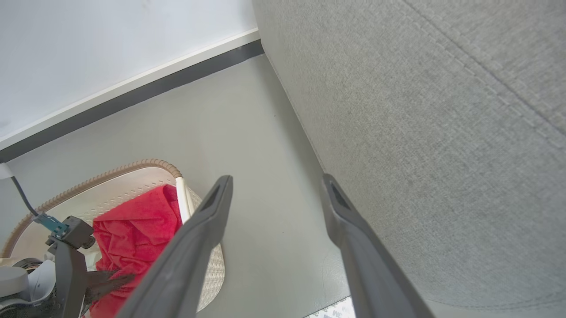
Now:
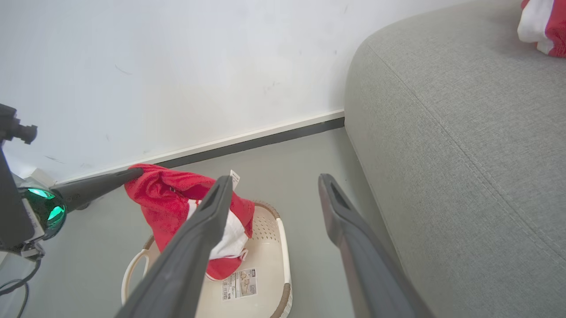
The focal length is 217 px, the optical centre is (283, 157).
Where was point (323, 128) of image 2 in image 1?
[243, 56]
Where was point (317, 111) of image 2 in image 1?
[230, 32]
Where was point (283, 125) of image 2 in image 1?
[187, 57]
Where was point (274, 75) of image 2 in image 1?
out of view
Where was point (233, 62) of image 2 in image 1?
out of view
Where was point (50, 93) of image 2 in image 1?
out of view
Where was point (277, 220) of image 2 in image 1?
[178, 179]
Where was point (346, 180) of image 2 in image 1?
[275, 114]
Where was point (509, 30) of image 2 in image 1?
out of view
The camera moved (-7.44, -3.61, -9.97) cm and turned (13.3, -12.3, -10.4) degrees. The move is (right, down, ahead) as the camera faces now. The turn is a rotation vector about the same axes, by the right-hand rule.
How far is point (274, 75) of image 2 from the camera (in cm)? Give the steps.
Same point in image 1: out of view, so can't triangulate
Depth by eye ≈ 57.1 cm
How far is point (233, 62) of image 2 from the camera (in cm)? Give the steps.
Same point in image 1: out of view, so can't triangulate
Depth by eye ≈ 53.8 cm
